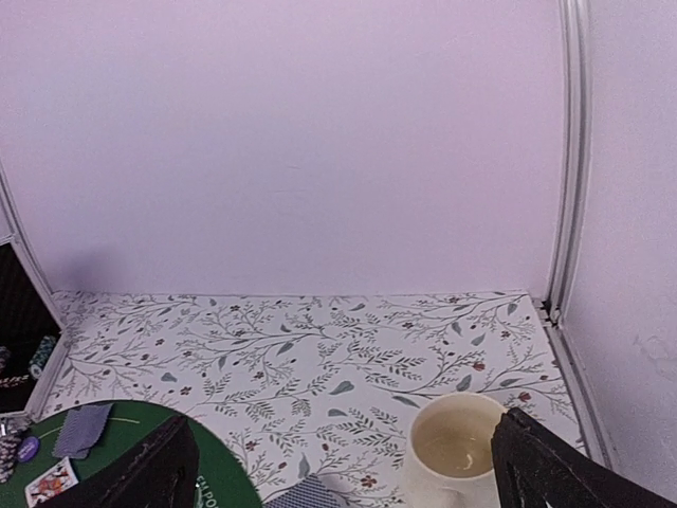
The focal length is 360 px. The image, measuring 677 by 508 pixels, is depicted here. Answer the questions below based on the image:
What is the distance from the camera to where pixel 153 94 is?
493mm

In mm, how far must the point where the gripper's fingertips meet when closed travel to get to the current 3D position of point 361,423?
309

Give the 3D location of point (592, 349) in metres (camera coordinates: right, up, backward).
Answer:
(0.343, -0.132, -0.395)

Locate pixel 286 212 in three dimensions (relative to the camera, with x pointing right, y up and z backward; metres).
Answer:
(-0.083, 0.061, -0.548)

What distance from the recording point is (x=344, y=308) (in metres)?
0.569

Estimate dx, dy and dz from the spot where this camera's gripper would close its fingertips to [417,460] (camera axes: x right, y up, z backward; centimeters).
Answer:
(5.7, -10.4, -14.3)

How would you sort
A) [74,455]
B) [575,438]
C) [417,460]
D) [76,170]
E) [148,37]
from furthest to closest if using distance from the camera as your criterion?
[76,170]
[148,37]
[74,455]
[575,438]
[417,460]

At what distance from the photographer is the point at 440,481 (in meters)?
0.221

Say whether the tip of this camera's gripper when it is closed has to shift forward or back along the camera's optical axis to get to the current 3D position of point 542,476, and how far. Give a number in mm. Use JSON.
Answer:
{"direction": "back", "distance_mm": 29}

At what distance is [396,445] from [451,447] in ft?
0.197

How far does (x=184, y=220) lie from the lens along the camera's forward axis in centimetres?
59.0

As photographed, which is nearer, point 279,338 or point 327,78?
point 327,78

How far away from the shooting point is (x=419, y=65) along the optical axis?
41.7 centimetres

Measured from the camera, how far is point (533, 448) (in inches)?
2.75

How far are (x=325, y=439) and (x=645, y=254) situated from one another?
0.395 metres

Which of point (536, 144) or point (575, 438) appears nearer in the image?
point (575, 438)

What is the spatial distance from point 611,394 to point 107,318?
2.819 ft

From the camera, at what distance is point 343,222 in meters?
0.540

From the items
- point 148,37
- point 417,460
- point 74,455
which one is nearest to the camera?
point 417,460

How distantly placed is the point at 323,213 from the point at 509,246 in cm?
28.8

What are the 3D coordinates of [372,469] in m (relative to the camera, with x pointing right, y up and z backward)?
(0.032, -0.216, -0.314)

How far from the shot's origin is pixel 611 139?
0.332 m

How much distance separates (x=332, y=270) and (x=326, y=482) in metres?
0.338

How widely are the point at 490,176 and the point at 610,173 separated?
0.170 meters

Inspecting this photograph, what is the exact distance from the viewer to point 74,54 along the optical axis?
0.473m

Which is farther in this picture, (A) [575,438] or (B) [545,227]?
(B) [545,227]

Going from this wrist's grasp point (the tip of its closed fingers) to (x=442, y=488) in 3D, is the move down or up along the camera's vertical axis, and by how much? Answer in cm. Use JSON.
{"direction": "down", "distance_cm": 12.4}
